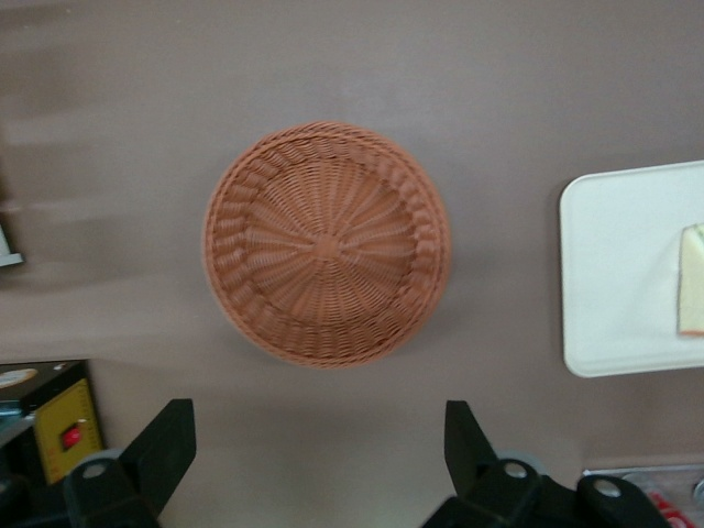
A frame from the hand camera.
How far past the fingertips, in the pointing direction, is the basket at (327, 242) in millimeters? Answer in JSON.
Answer: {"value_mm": 390}
Is the basket at (327, 242) higher or lower than the gripper's aim point in the wrist camera, and by what distance in millimeters? Answer in JSON. Count down as positive.
Answer: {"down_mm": -23}
